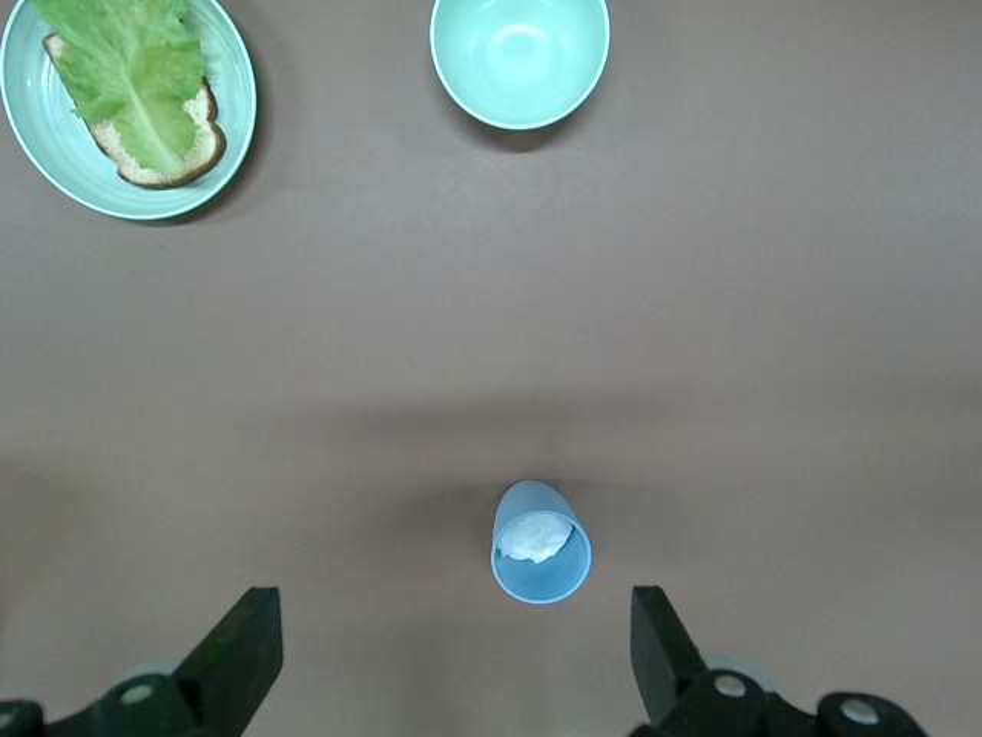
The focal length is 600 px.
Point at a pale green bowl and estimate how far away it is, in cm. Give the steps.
Position in the image: (519, 62)
Edges: (436, 64), (603, 64)
Size in pixels = 603 - 436 = 167 px
Real size: about 13.2 cm
Depth = focal length * real size / size in pixels = 600 * 13.2 / 167 = 47.4 cm
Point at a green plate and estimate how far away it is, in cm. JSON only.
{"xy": [52, 134], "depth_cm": 49.1}
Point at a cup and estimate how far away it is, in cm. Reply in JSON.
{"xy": [547, 582], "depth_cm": 50.1}
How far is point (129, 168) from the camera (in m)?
0.484
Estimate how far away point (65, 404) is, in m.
0.545
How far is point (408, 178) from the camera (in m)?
0.515
